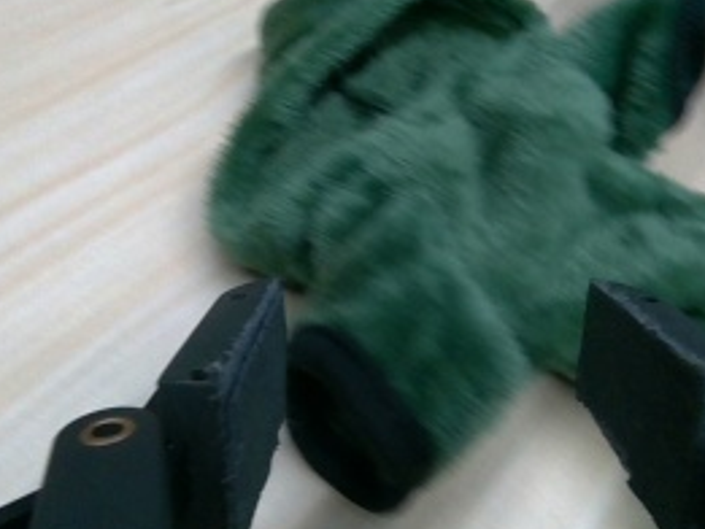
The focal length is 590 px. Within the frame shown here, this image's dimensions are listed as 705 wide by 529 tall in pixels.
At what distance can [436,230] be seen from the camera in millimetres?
138

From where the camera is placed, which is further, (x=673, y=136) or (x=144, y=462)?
(x=673, y=136)

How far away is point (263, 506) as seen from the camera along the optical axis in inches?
5.52

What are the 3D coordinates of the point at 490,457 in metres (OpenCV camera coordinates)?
(0.037, 0.051, 0.151)

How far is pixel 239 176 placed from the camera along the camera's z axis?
176 mm

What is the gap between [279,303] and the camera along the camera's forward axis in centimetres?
9.5

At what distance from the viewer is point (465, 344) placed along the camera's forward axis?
0.414 ft

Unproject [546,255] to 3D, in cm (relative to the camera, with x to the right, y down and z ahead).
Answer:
(4.6, -0.2, 13.7)

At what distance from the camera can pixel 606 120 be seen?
0.151 metres

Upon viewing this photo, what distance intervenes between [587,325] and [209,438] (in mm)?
63

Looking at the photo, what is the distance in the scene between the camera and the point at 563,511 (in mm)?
145

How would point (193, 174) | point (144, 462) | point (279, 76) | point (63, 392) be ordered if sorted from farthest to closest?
point (193, 174)
point (279, 76)
point (63, 392)
point (144, 462)

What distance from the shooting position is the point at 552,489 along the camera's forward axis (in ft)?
0.485

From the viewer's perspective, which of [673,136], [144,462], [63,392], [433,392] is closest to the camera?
[144,462]

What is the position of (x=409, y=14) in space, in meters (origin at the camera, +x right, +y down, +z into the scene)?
(0.022, -0.094, 0.222)

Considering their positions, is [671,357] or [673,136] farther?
[673,136]

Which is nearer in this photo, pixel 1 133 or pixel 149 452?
pixel 149 452

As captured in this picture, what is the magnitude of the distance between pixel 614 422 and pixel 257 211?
0.342 feet

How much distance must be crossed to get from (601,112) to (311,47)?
0.281 feet

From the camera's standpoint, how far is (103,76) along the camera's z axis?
0.225 m

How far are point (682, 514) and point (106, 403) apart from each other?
13.2 centimetres

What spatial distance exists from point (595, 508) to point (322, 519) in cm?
7.0

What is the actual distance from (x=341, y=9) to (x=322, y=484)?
0.456ft
